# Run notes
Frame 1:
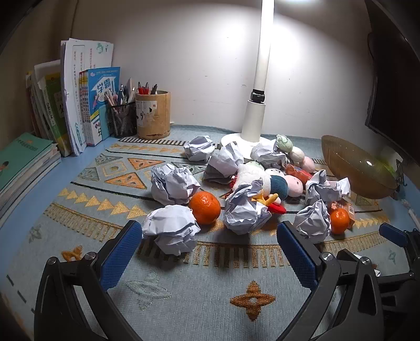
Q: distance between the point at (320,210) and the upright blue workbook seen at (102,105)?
51.8 cm
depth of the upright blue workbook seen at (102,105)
34.6 cm
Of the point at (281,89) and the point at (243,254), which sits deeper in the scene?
The point at (281,89)
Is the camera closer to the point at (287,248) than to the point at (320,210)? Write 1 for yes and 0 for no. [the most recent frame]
1
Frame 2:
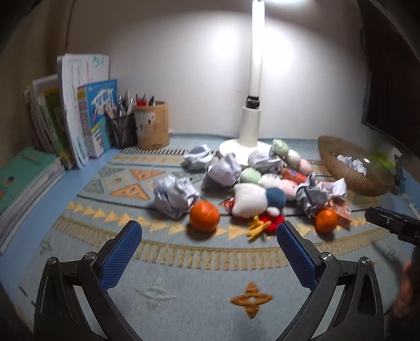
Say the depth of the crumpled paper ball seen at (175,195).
20.9 cm
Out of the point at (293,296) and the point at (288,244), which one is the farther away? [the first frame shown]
The point at (293,296)
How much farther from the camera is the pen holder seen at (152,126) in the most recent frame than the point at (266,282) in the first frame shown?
24.6 cm
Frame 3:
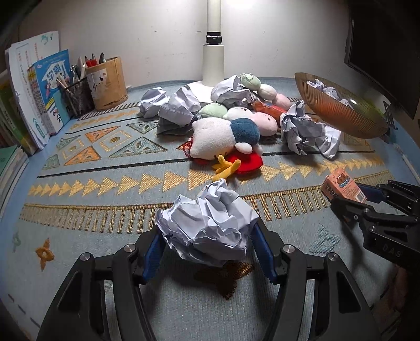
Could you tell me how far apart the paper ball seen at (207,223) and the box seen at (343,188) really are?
15.3 cm
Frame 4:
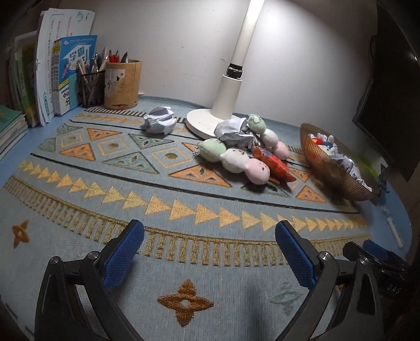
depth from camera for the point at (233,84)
29.9 cm
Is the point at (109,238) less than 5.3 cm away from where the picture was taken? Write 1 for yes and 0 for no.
0
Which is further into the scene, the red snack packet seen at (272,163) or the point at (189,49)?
The point at (189,49)
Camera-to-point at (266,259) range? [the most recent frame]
14.5 cm
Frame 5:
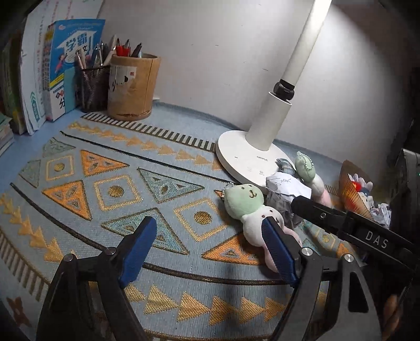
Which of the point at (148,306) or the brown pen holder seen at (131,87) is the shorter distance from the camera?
The point at (148,306)
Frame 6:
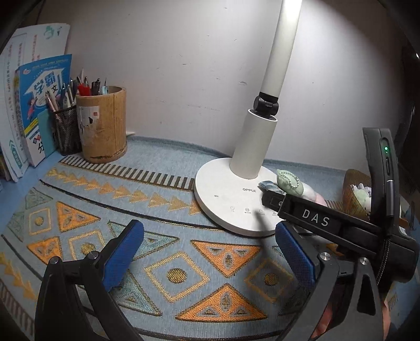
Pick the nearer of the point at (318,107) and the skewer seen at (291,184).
The skewer seen at (291,184)
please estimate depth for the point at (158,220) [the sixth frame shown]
17.9 cm
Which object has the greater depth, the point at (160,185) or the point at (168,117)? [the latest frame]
The point at (168,117)
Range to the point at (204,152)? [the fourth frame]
22.6 cm
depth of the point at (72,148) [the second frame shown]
29.1 cm
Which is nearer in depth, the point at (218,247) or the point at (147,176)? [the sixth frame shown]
The point at (218,247)
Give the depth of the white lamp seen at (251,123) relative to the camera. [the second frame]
37.0 cm
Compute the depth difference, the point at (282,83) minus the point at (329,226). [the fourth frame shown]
15.2 cm
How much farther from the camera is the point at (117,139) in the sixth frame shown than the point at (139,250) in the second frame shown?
6.6 cm
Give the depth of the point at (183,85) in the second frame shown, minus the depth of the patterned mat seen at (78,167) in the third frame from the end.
23.1 cm
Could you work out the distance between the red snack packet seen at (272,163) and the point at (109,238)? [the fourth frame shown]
23.2 cm
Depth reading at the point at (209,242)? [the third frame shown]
7.9 cm
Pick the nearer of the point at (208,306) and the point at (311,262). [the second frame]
The point at (311,262)
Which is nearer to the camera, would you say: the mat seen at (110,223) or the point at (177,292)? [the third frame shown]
The point at (177,292)
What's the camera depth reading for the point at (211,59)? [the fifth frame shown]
25.2 cm
